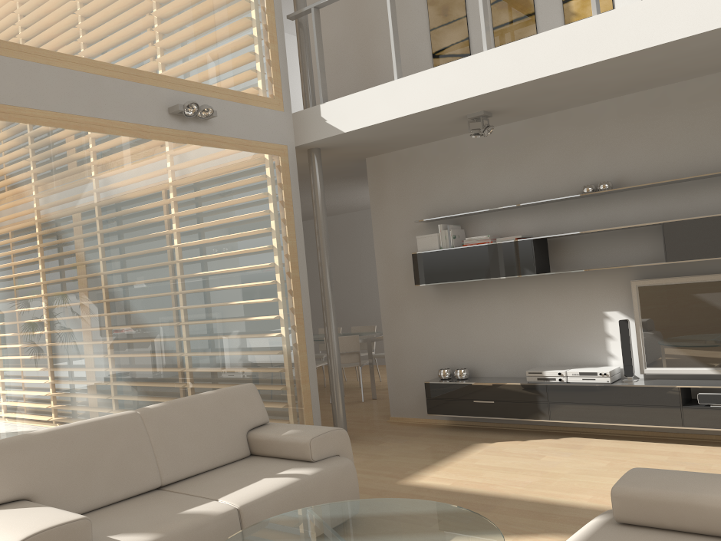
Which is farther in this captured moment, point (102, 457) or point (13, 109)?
point (13, 109)

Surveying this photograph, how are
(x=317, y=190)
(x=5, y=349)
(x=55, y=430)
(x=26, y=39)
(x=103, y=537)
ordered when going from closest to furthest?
(x=103, y=537), (x=55, y=430), (x=5, y=349), (x=26, y=39), (x=317, y=190)

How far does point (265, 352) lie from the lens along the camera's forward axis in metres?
5.59

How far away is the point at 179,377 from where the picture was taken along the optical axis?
4.91 metres

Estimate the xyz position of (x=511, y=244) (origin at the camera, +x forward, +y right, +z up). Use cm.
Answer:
(571, 126, 22)

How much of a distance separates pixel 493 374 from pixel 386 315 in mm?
1284

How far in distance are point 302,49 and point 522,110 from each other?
2111 mm

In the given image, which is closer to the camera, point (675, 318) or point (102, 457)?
point (102, 457)

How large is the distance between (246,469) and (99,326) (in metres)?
1.44

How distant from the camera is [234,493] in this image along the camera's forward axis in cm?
343

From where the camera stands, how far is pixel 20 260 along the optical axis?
4.10 metres

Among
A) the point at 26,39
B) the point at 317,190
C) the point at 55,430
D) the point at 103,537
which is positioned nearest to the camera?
the point at 103,537

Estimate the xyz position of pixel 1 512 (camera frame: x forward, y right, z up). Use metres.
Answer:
(2.93, -1.55, -1.05)

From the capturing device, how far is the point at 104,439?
138 inches

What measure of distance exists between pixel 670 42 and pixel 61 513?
4177mm

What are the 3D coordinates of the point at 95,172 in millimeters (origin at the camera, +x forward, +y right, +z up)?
(4537, -1770, 656)

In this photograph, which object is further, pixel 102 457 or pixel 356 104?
pixel 356 104

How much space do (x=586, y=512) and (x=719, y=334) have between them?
6.39 ft

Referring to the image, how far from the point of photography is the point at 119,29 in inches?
188

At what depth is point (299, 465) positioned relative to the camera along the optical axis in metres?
3.85

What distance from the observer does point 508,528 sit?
12.3ft

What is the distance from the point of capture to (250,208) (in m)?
5.61

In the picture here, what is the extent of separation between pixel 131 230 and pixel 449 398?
3.14m
